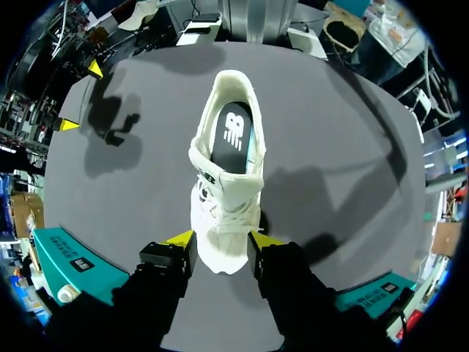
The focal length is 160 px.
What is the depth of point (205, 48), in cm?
30.8
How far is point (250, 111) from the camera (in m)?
0.23
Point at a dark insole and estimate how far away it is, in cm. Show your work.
Pixel: (235, 119)
Edges: (216, 134), (249, 139)
Size in pixels = √((249 − 216)² + (139 − 134)²) = 33 px
Actual size ≈ 5.1 cm
Depth = focal length × actual size ÷ size in pixels = 160 × 5.1 ÷ 33 = 24.7 cm
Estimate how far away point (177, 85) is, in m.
0.29
